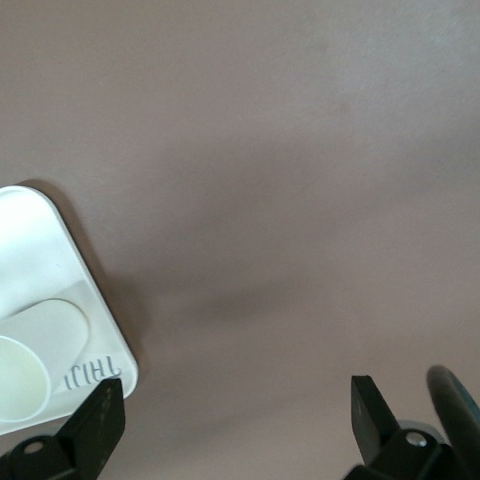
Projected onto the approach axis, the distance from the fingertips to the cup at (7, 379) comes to 145 mm.
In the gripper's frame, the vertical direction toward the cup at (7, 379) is down.
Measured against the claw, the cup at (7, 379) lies left.
